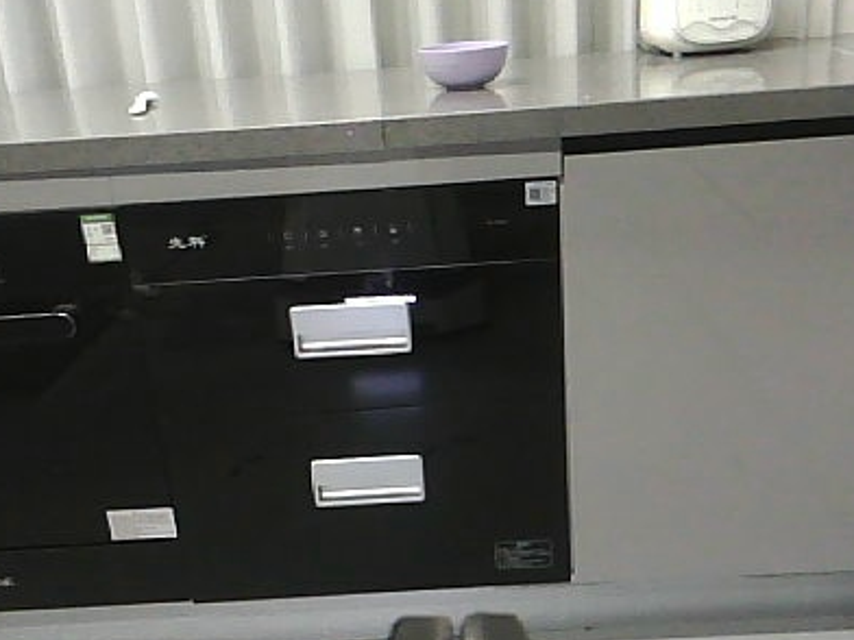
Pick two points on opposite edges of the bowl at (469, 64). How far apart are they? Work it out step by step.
Real size ≈ 11.7 cm
Edge pixels: (421, 64), (504, 64)
Apparent size = 504 − 421 = 83 px
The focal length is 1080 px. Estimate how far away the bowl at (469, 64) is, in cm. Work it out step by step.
Distance from the camera = focal length × real size ÷ apparent size = 1080 × 11.7 ÷ 83 = 152.2 cm
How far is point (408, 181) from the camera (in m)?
1.401
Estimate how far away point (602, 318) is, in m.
1.475
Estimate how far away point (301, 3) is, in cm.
192.2
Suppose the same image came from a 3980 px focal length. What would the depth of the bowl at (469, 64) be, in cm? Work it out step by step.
Distance from the camera = focal length × real size ÷ apparent size = 3980 × 11.7 ÷ 83 = 561.0 cm
